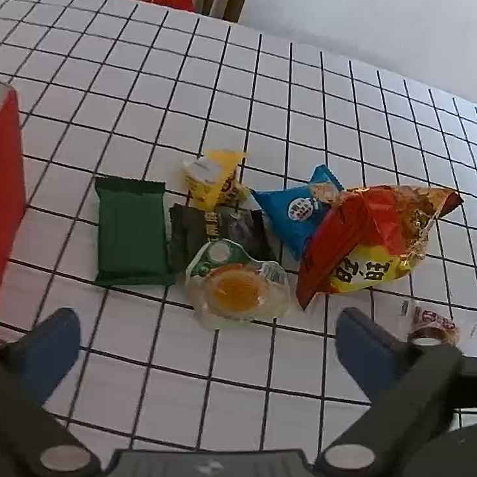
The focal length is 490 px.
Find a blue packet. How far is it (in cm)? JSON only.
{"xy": [294, 210], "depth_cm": 34.0}
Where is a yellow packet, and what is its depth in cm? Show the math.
Location: (211, 178)
Edge pixels: (210, 151), (226, 203)
Size in the image = √((226 − 210)² + (203 − 151)²) = 54 px
Actual size ≈ 4.1 cm
Depth = focal length × actual size ÷ size in the image = 490 × 4.1 ÷ 54 = 37.2 cm
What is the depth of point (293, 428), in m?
0.271
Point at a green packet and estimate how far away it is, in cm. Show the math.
Location: (133, 228)
Edge pixels: (99, 231), (165, 231)
Size in the image = 165 − 99 = 66 px
Actual size ≈ 4.6 cm
Depth = focal length × actual size ÷ size in the image = 490 × 4.6 ÷ 66 = 34.2 cm
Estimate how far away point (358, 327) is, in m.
0.125
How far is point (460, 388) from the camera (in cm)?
8.6
